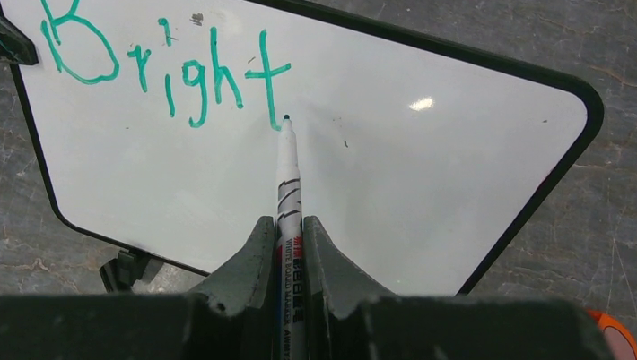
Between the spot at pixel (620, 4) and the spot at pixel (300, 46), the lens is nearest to the spot at pixel (300, 46).
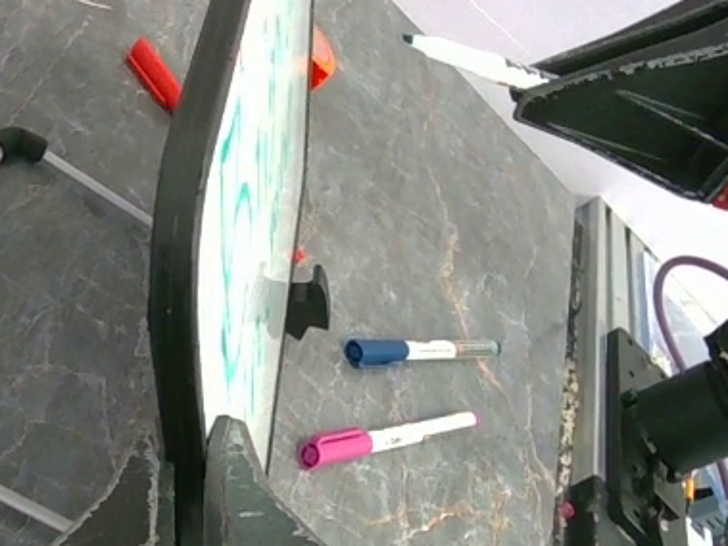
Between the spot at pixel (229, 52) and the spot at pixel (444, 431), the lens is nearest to the spot at pixel (229, 52).
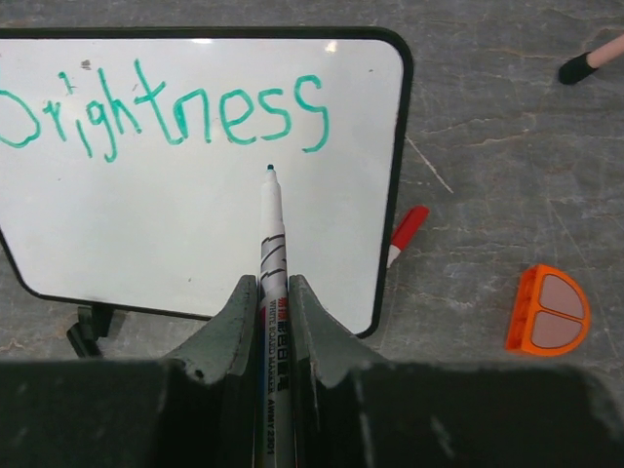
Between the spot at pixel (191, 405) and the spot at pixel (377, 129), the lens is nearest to the spot at pixel (191, 405).
